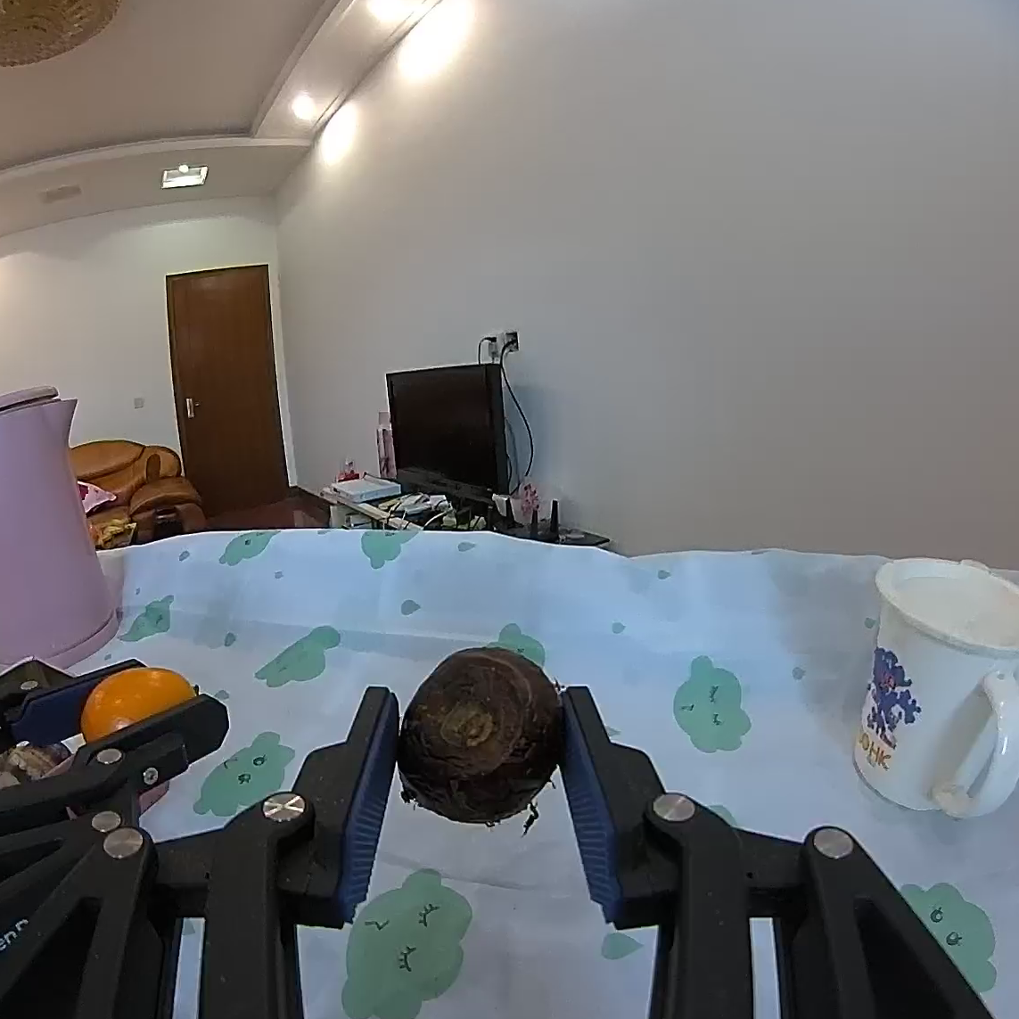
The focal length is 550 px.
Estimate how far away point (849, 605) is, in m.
0.282
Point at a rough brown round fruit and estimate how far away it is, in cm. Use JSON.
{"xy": [480, 746], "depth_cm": 10.4}
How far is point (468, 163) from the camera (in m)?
1.702
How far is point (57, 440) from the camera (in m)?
0.347
